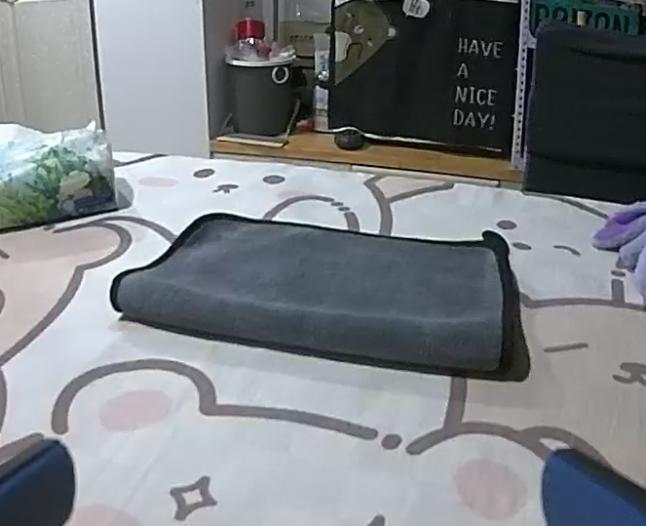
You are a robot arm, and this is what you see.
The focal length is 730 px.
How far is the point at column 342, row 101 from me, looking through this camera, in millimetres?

2411

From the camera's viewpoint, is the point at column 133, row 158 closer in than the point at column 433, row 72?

Yes

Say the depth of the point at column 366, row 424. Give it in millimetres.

445

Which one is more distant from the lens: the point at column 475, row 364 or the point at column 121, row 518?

point at column 475, row 364

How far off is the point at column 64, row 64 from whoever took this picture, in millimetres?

2531

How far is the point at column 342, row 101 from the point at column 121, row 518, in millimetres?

2159

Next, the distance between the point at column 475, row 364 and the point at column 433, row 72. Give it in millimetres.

1933

